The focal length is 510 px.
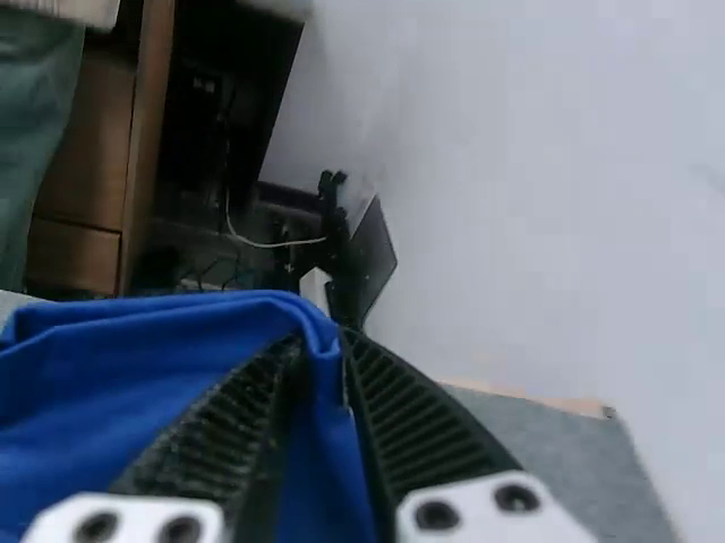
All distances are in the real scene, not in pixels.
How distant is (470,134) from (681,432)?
651 millimetres

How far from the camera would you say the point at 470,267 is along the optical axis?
2.953 ft

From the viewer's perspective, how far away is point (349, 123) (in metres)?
1.668

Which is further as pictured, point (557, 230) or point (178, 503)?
point (557, 230)

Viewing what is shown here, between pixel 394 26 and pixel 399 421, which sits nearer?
pixel 399 421

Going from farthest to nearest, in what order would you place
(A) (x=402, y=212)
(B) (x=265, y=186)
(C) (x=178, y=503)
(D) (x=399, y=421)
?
(B) (x=265, y=186) > (A) (x=402, y=212) > (D) (x=399, y=421) > (C) (x=178, y=503)

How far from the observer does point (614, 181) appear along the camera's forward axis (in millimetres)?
627

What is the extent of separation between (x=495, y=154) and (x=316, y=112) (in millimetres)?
913

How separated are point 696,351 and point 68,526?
55.9 cm

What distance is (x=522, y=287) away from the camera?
760mm

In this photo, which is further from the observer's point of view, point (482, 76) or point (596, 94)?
point (482, 76)

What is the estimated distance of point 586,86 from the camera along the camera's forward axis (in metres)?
0.700

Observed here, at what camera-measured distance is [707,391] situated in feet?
1.557

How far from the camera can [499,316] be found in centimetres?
80.3

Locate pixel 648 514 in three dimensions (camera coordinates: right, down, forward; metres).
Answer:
(0.268, 0.229, 0.471)

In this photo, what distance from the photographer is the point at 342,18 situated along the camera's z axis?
148.6cm

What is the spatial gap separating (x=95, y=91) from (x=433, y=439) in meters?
1.125

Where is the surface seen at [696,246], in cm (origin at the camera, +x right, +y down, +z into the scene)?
(33.4, -1.8, 50.8)

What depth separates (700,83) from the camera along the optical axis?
526 millimetres

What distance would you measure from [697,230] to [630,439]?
0.223 m

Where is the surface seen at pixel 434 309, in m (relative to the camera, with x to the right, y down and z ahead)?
(0.152, 0.087, 0.998)

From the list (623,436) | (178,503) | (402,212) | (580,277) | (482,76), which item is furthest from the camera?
(402,212)

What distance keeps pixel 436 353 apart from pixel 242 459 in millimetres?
901
